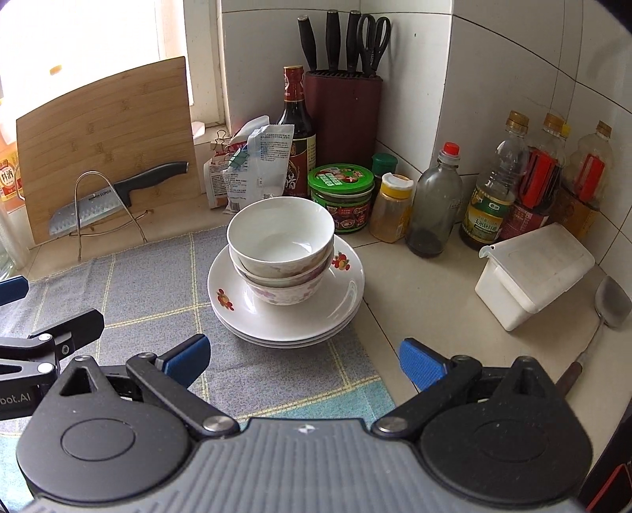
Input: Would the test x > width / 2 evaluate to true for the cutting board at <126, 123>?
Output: no
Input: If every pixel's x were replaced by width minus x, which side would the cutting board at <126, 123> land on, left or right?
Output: right
